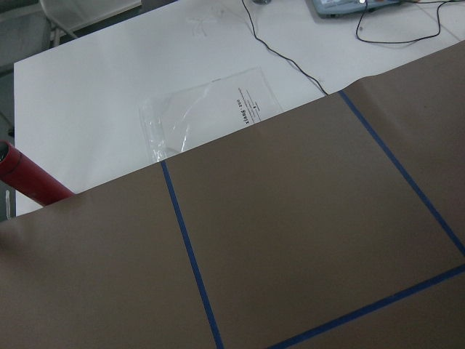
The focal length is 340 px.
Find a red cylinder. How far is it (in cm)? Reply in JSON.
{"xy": [29, 181], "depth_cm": 66.4}
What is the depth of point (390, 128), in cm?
64.6
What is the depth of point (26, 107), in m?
0.991
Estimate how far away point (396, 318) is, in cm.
48.8
